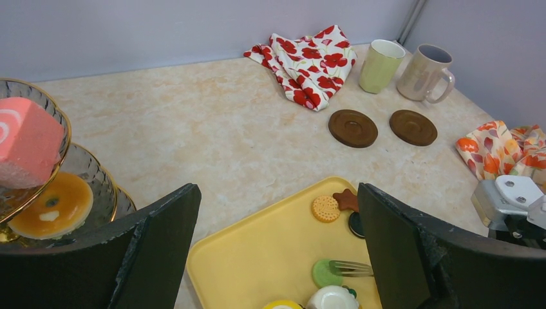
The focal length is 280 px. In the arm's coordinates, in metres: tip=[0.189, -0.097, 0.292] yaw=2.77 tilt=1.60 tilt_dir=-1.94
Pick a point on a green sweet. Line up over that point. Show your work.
Green sweet: pixel (325, 273)
Going straight down, the gripper lands: below the picture
Gap right in the picture: about 0.105 m
Gap up in the picture: about 0.054 m
Picture right, in the arm's axes = (cos(yaw), sin(yaw)) = (cos(2.77), sin(2.77)) = (-0.932, 0.363)
Picture up, in the arm's axes = (-sin(yaw), cos(yaw)) = (-0.363, -0.932)
Move = gap right * picture right + gap up * picture up = 0.105 * (-0.932, 0.363) + 0.054 * (-0.363, -0.932) = (-0.117, -0.012) m
New position = tip + move = (0.189, -0.097) + (-0.117, -0.012) = (0.072, -0.109) m
Length of the move = sqrt((-0.117)^2 + (-0.012)^2) = 0.118 m
Lined up to begin with (within 0.02 m)? 0.118 >= 0.02, so no
